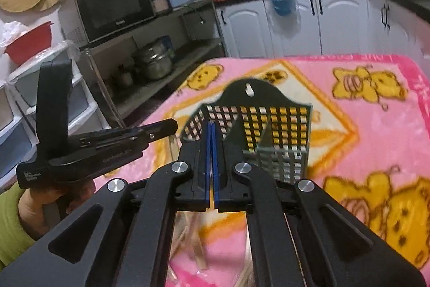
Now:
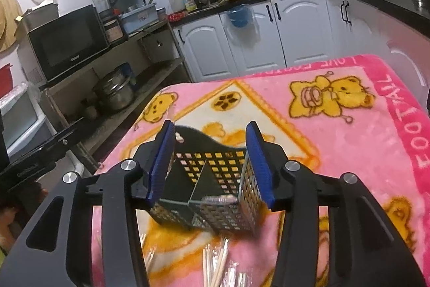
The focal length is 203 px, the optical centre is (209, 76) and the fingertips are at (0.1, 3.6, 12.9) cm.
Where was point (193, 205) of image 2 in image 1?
[258, 153]
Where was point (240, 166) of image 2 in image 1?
[300, 123]
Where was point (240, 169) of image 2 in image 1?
[298, 127]
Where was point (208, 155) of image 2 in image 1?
[273, 110]
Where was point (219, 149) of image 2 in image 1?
[285, 103]
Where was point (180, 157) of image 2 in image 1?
[243, 111]
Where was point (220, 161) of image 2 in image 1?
[283, 116]
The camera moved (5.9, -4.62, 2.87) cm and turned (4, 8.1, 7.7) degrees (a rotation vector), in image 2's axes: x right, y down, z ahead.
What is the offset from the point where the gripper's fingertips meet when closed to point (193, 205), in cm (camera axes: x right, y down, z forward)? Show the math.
In image 1: (258, 153)
Lens distortion: too large to triangulate
Depth ≈ 19.5 cm
Right of the camera ≈ -1.8 cm
Down from the camera ≈ 14.5 cm
From the fingertips = (right, down, depth) - fingertips = (-1.8, 14.5, 19.5) - (0.1, 3.6, 12.9) = (-1.9, 10.9, 6.6) cm
Between the fingers? no
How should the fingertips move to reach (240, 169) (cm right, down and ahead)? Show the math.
In image 1: (298, 127)
Lens distortion: too large to triangulate
Depth ≈ 24.8 cm
Right of the camera ≈ 4.1 cm
Down from the camera ≈ 12.4 cm
From the fingertips = (right, down, depth) - fingertips = (4.1, 12.4, 24.8) - (0.1, 3.6, 12.9) = (4.0, 8.8, 11.9) cm
Between the fingers? no
